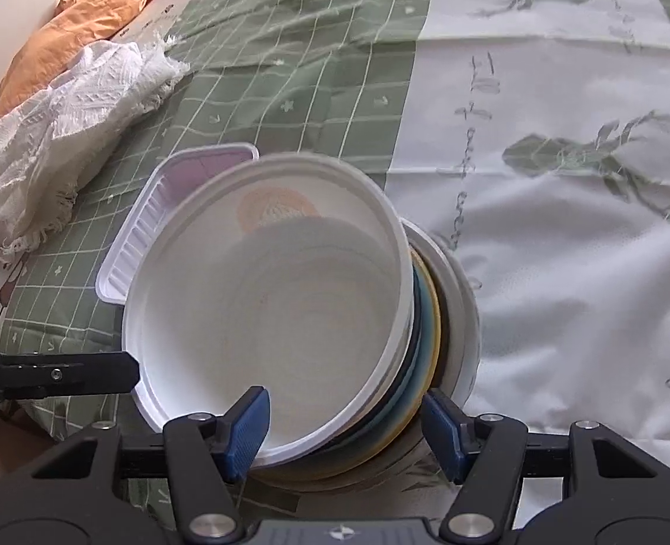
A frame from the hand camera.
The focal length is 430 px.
Operator: In the actual world, the surface at x=161, y=306 is how far from the surface at x=233, y=128 (metres)? No need to be exact.
Robot: 0.30 m.
Operator: how far behind the surface at x=489, y=336, depth-wise, is the surface at x=179, y=17 (metres)? No need to be exact.
Robot: 0.50 m.
Operator: Straight-line distance, the surface at x=62, y=216 to the surface at x=60, y=336 (metres)? No need to be exact.
Robot: 0.20 m.
Operator: How much more depth does the surface at x=233, y=128 have than the surface at x=161, y=306 (metres)? No need to be exact.
Robot: 0.25 m.
